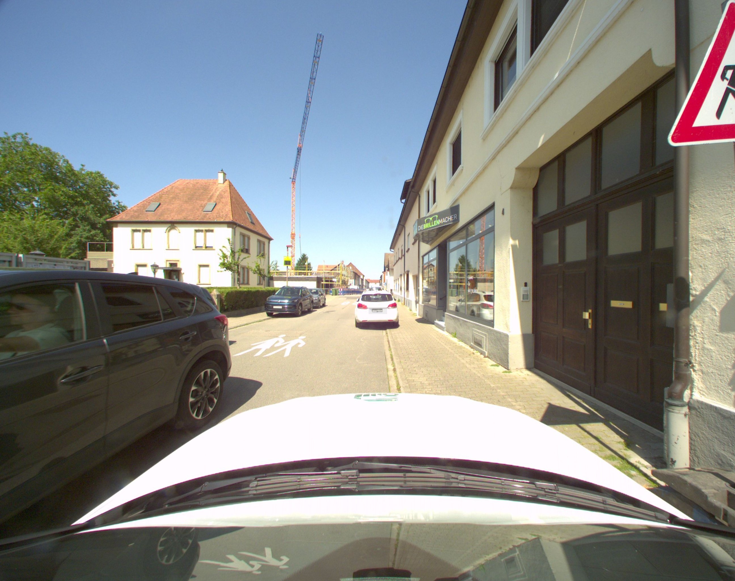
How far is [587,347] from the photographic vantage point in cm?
370

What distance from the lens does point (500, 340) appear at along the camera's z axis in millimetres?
5298

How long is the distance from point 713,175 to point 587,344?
7.74ft

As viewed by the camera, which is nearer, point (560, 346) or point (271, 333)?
point (560, 346)

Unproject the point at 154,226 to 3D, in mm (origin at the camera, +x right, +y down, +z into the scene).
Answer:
(-21538, -6047, 27220)

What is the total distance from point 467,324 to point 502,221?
2.90 metres

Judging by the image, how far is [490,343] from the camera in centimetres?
572

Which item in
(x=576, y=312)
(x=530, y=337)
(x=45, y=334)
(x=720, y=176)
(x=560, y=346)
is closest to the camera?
(x=45, y=334)

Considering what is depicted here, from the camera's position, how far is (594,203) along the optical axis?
11.7ft

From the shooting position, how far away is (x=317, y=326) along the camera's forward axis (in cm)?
1122

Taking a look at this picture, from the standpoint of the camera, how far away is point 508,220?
5037mm

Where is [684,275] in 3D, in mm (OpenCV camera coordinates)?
(2441, -104, 2152)

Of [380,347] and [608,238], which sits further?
[380,347]

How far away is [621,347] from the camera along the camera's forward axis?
10.5 feet

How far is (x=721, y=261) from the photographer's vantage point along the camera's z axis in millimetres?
1923

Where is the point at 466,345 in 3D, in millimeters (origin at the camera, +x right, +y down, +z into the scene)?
(2395, 1425, 7056)

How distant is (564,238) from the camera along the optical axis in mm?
4990

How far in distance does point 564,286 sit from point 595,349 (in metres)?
1.02

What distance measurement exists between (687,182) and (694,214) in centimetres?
25

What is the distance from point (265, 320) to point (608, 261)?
13.2m

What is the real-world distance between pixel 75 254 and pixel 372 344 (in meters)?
16.7

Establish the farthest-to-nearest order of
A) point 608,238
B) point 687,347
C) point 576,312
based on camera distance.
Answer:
point 576,312, point 608,238, point 687,347

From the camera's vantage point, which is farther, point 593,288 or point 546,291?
point 546,291
